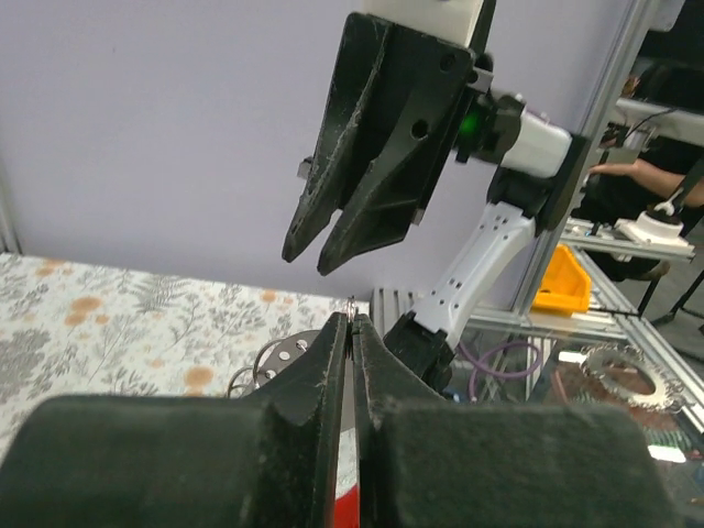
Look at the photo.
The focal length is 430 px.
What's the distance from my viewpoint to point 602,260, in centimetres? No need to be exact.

139

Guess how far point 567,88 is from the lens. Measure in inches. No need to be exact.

26

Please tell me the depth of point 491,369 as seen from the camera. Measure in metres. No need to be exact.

0.71

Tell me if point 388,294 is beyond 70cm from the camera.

yes

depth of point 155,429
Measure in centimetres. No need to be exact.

3

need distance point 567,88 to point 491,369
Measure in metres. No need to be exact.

0.47

